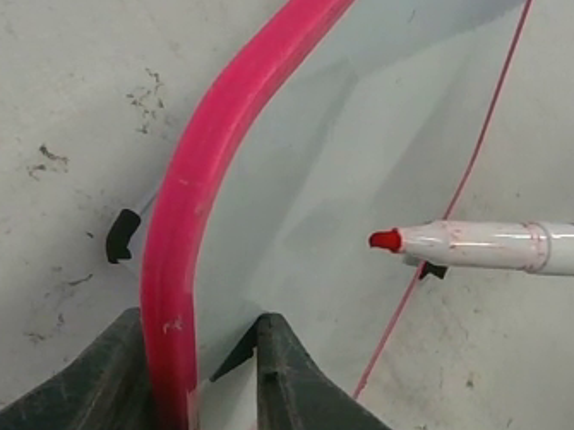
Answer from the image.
Checking: how far is the surface at (x=35, y=292) from my camera right now in centimeters? Just the number.
=> 30.8
Is the surface at (x=550, y=7) nearer to the camera than the surface at (x=29, y=197), or the other way round?
=> surface at (x=29, y=197)
I need the actual distance from the surface at (x=26, y=7) to the surface at (x=235, y=228), not the on-screen one. [centimeters] Just the number.
=> 28.0
